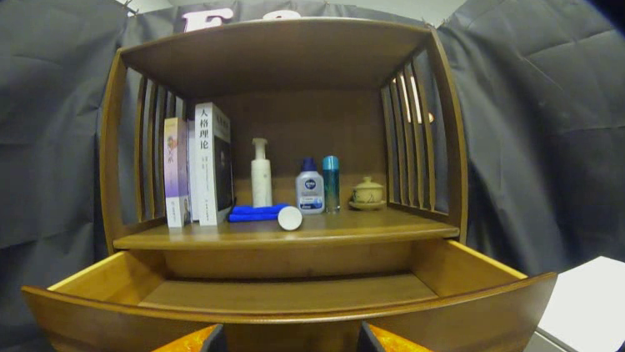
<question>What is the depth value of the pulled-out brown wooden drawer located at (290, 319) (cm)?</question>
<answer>That's 13.7 cm.</answer>
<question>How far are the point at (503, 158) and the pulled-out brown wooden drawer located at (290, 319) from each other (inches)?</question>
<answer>Around 45.6 in.</answer>
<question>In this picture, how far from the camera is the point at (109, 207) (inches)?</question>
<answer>It's about 13.5 in away.</answer>
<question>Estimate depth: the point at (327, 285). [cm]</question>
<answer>Looks like 42.3 cm.</answer>
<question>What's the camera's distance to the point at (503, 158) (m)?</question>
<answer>Close to 0.939 m.</answer>
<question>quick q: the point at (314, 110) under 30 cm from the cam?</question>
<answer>no</answer>
